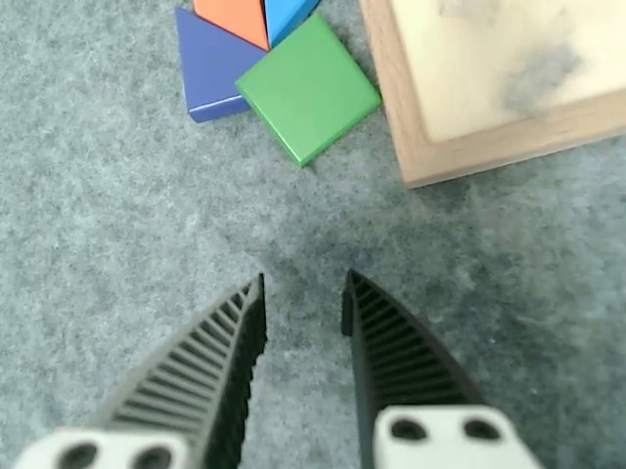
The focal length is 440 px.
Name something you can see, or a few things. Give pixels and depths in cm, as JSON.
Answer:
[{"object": "green square", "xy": [308, 88], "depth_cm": 14.3}]

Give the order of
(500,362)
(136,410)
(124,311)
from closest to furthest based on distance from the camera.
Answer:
1. (136,410)
2. (500,362)
3. (124,311)

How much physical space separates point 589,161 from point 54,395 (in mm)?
200

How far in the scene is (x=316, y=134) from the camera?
0.468 feet

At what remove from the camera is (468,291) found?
0.13 meters

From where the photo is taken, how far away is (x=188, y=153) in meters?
0.16

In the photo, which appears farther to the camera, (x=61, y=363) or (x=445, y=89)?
(x=61, y=363)

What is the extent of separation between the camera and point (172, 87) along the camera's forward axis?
0.17 meters

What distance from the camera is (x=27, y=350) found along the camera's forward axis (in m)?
0.17

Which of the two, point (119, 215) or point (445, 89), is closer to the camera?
point (445, 89)

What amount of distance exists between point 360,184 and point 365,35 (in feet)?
0.18

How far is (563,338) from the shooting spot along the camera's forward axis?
0.13 meters

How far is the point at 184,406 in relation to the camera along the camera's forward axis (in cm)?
8.3

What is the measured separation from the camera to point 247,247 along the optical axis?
6.01 inches

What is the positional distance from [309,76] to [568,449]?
13.3cm

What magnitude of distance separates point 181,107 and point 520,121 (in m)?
0.12

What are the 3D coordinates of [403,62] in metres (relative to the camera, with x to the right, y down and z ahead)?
(0.030, -0.057, 0.143)

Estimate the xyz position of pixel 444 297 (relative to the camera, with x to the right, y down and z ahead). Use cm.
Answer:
(4.1, 1.8, 13.5)
